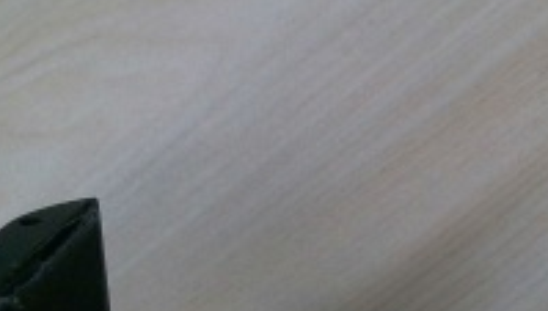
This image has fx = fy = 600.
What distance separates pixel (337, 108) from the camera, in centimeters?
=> about 15.5 centimeters
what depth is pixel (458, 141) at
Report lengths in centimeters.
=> about 15.0 centimeters
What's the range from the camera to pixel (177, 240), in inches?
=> about 5.9 inches
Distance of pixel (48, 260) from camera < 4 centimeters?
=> no
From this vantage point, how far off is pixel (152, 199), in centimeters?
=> about 15.3 centimeters
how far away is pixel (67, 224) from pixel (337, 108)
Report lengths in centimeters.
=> about 8.6 centimeters
